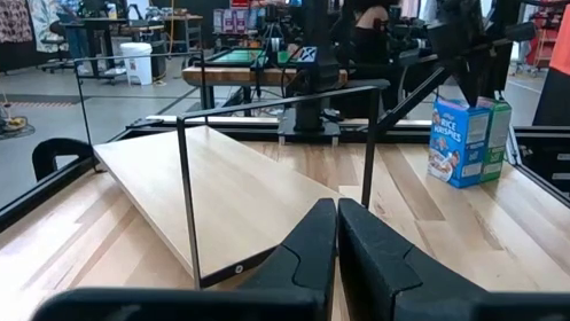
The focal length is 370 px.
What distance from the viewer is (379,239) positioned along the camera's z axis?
0.077m

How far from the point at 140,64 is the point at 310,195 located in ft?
16.379

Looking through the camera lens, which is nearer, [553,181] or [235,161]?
[235,161]

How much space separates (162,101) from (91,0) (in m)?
1.517

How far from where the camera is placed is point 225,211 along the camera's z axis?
1.352 ft

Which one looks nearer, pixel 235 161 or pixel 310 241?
pixel 310 241

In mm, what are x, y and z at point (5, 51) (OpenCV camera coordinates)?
(-3224, -1269, 4409)

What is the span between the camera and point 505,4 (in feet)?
2.115

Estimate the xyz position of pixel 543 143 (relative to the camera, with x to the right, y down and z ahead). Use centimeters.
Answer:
(53.6, -3.5, 73.5)

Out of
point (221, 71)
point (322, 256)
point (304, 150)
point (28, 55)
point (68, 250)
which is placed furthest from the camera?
point (28, 55)

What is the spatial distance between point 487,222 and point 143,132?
655mm

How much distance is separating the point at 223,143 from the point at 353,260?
1.788ft

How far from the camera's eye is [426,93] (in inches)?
28.04

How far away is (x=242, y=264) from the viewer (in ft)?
1.098

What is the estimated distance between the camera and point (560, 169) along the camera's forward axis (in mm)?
745

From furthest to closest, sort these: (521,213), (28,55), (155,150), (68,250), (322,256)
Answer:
1. (28,55)
2. (155,150)
3. (521,213)
4. (68,250)
5. (322,256)

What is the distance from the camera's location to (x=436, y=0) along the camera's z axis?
0.515 m

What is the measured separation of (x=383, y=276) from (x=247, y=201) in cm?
37.4

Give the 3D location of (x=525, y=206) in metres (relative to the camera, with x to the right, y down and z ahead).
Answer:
(0.338, 0.065, 0.500)

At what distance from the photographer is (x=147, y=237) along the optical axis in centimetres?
44.7

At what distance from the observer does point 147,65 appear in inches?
192.83

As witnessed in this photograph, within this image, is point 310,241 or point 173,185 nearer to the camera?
point 310,241

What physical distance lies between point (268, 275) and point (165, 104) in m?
4.222
